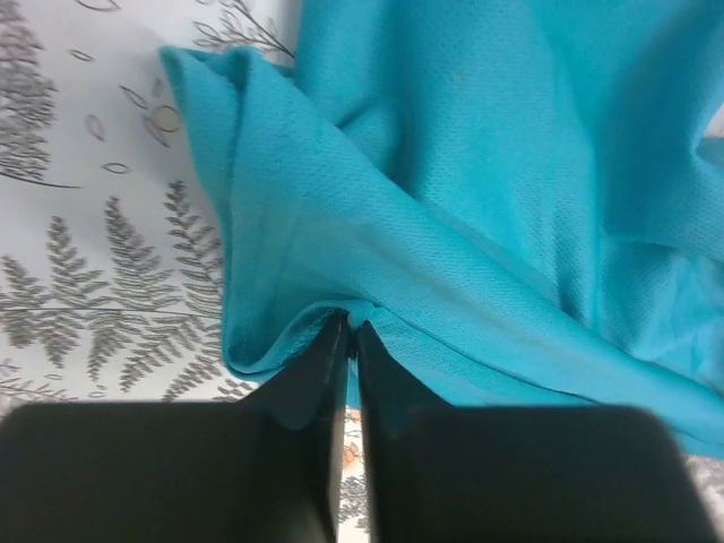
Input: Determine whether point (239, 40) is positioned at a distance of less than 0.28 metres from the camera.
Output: yes
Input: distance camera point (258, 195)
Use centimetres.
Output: 12.4 centimetres
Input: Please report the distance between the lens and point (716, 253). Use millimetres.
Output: 143 millimetres
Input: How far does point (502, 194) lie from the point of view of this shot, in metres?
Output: 0.146 metres
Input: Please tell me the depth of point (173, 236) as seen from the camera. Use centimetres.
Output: 14.7 centimetres
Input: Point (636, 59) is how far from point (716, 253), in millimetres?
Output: 68 millimetres
